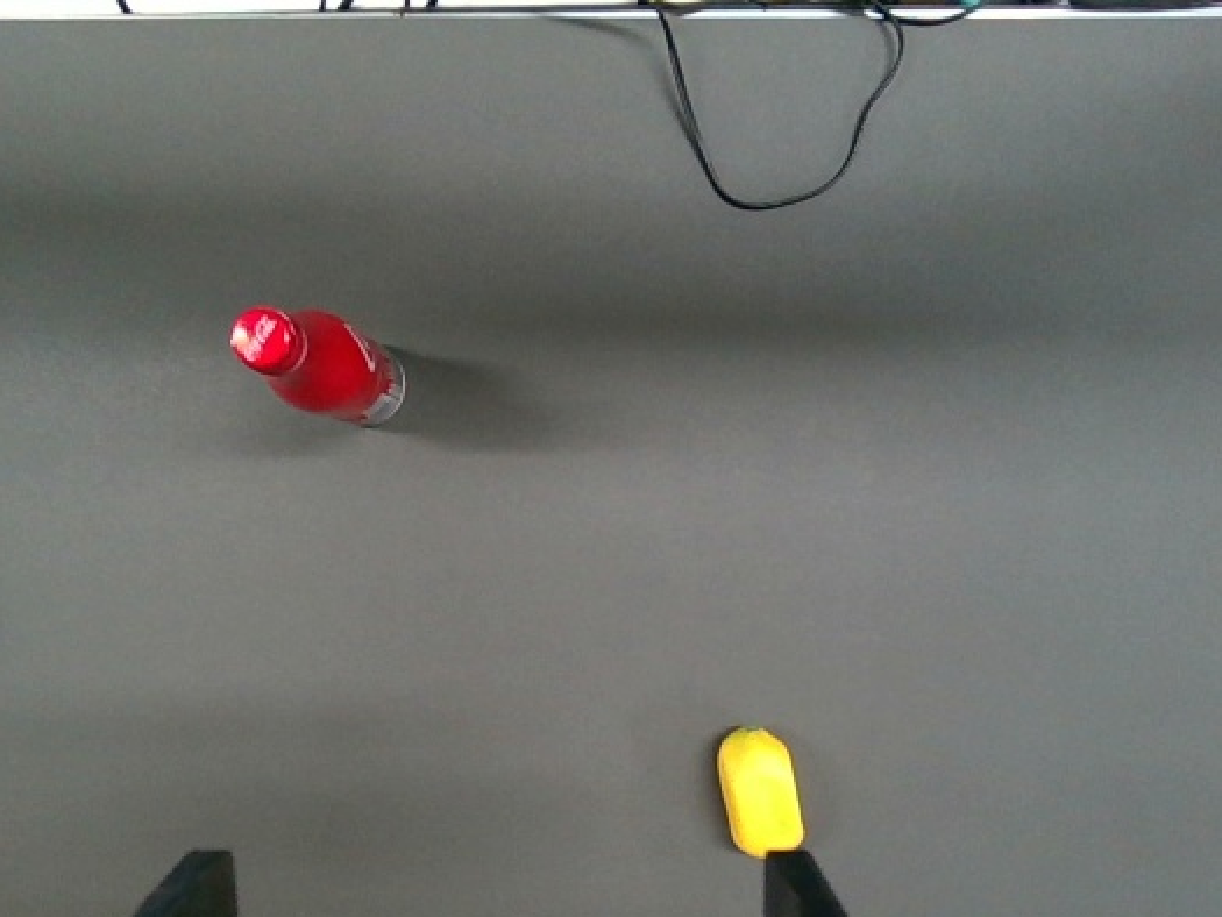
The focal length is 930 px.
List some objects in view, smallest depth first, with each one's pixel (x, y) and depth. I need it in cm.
red bottle: [313, 359], 42.8 cm
yellow plastic object: [755, 769], 57.6 cm

